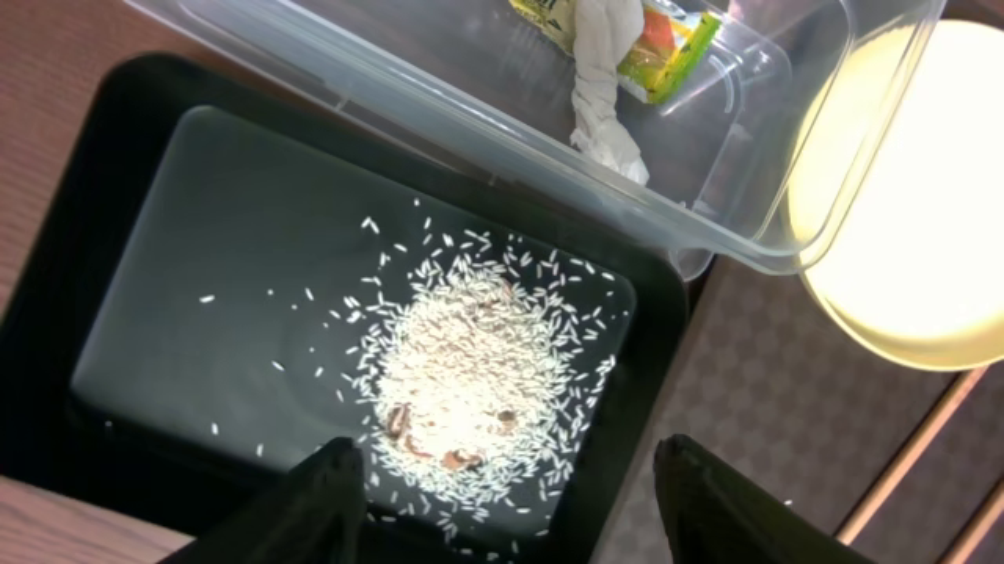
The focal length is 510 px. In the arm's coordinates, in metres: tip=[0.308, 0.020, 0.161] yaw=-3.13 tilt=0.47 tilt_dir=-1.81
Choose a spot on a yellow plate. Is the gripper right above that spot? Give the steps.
Yellow plate: pixel (904, 281)
Going straight down, the gripper lands at: (461, 348)
Gap right in the image ≈ 0.248 m
Gap up in the image ≈ 0.037 m
Image right, in the arm's axes = (cos(yaw), sin(yaw)) = (cos(-3.13), sin(-3.13)) = (-1.000, -0.012)
Image up, in the arm's axes = (-sin(yaw), cos(yaw)) = (0.012, -1.000)
Move = gap right × image right + gap up × image up = 0.248 × (-1.000, -0.012) + 0.037 × (0.012, -1.000) = (-0.248, -0.040) m
Target = tip + move = (0.308, 0.020) + (-0.248, -0.040) = (0.060, -0.020) m
Length of the move = √((-0.248)² + (-0.040)²) = 0.251 m
Lined up (within 0.02 m)? 0.251 ≥ 0.02, so no
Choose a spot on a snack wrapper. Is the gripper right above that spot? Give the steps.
Snack wrapper: pixel (656, 65)
Going straight down, the gripper lands at: (461, 348)
Gap right in the image ≈ 0.095 m
Gap up in the image ≈ 0.145 m
Image right, in the arm's axes = (cos(yaw), sin(yaw)) = (cos(-3.13), sin(-3.13)) = (-1.000, -0.012)
Image up, in the arm's axes = (-sin(yaw), cos(yaw)) = (0.012, -1.000)
Move = gap right × image right + gap up × image up = 0.095 × (-1.000, -0.012) + 0.145 × (0.012, -1.000) = (-0.093, -0.146) m
Target = tip + move = (0.308, 0.020) + (-0.093, -0.146) = (0.215, -0.126) m
Length of the move = √((-0.093)² + (-0.146)²) = 0.173 m
Lined up (within 0.02 m)? 0.173 ≥ 0.02, so no
